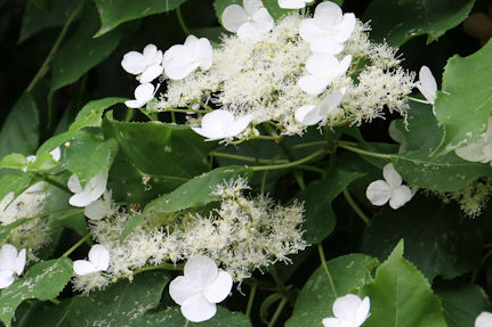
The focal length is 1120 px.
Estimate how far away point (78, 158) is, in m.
0.58
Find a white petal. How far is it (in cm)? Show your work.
Pixel: (198, 309)
Endpoints: (180, 308), (215, 310)
Span in pixels = √((215 - 180)² + (310 - 308)²) = 35 px
True span ≈ 1.7 cm
Distance from the camera = focal length × true span / span in pixels = 1120 × 1.7 / 35 = 54.4 cm
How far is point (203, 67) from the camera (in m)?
0.60
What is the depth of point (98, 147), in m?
0.59
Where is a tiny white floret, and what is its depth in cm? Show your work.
Pixel: (200, 288)
Endpoints: (186, 318), (214, 261)
Span in pixels = √((214 - 186)² + (318 - 261)²) = 64 px
True span ≈ 3.1 cm
Distance from the camera = focal length × true span / span in pixels = 1120 × 3.1 / 64 = 54.2 cm
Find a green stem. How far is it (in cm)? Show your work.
Pixel: (289, 163)
Endpoints: (252, 170), (323, 150)
Span in pixels = √((323 - 252)² + (170 - 150)²) = 74 px
True span ≈ 3.9 cm
Distance from the camera = focal length × true span / span in pixels = 1120 × 3.9 / 74 = 59.0 cm
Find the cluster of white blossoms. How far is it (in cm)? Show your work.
Pixel: (202, 236)
Endpoints: (74, 279), (300, 222)
Span in pixels = √((300 - 74)² + (279 - 222)²) = 233 px
True span ≈ 11.8 cm
Distance from the camera = focal length × true span / span in pixels = 1120 × 11.8 / 233 = 56.7 cm
